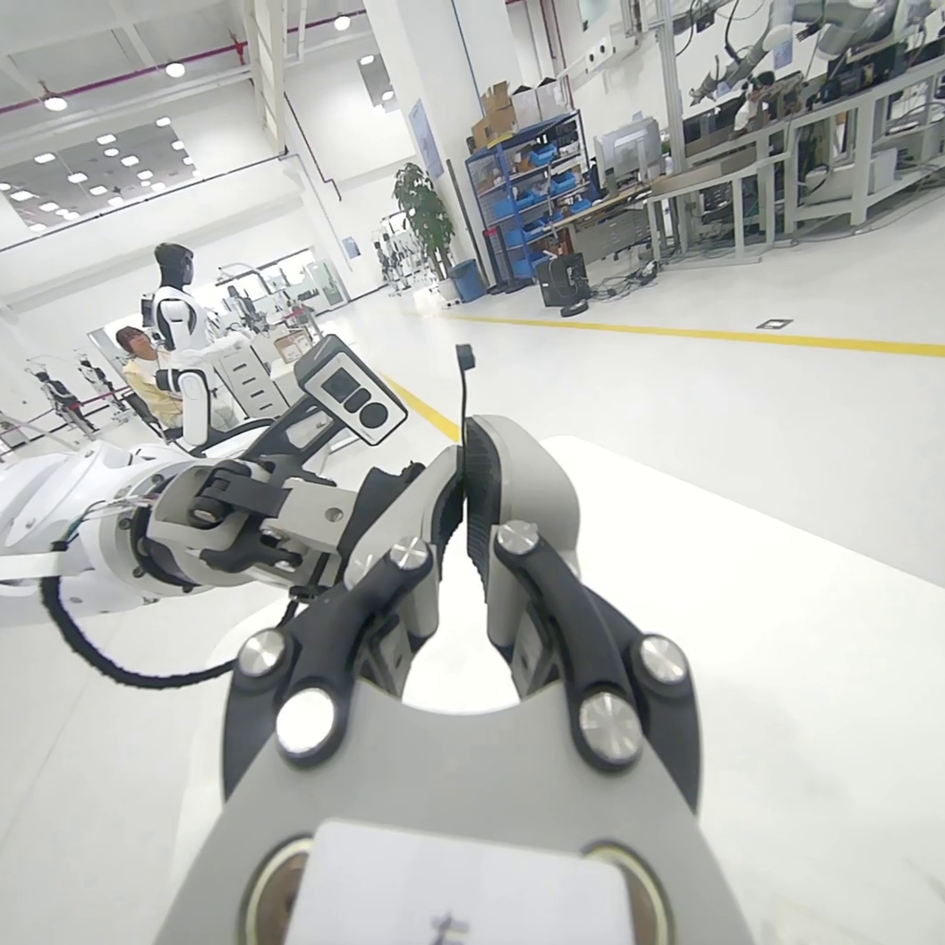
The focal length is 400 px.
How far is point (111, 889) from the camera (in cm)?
103.1
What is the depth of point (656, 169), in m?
3.50
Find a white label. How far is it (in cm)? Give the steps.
Position in the image: (374, 884)
Edge pixels: (302, 882), (624, 882)
Span in the image = 624 − 302 = 322 px
Real span ≈ 3.6 cm
Distance = focal length × real span / span in the image = 400 × 3.6 / 322 = 4.5 cm
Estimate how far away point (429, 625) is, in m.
0.09
